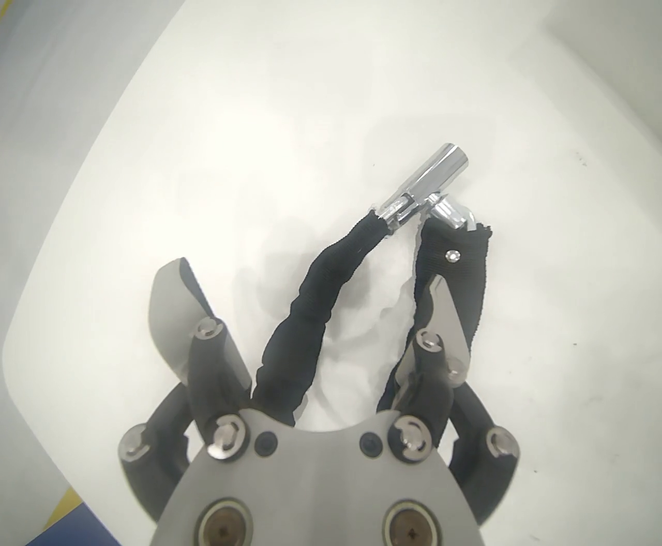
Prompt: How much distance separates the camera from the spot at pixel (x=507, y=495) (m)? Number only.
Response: 0.14

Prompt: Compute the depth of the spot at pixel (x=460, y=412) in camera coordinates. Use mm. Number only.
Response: 71

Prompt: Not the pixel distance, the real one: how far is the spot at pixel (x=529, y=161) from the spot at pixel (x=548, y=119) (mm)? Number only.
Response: 28

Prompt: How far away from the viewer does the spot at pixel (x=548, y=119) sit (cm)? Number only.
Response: 13

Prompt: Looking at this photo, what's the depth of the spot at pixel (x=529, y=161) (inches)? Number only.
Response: 5

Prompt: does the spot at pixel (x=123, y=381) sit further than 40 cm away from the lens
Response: nope

